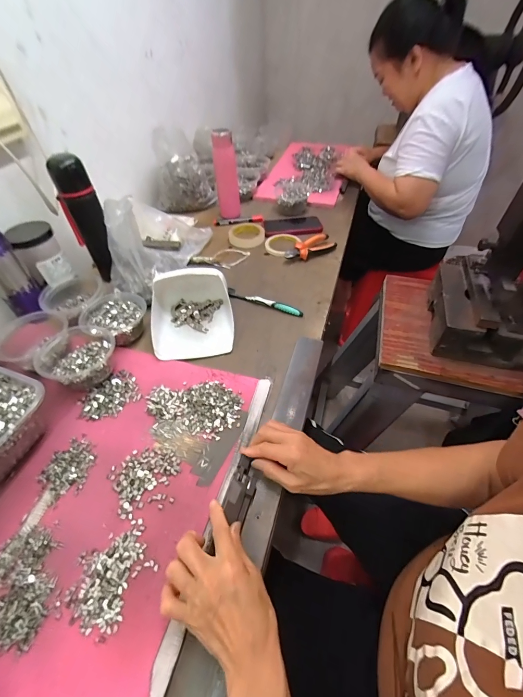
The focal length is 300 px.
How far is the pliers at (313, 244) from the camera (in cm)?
77.5
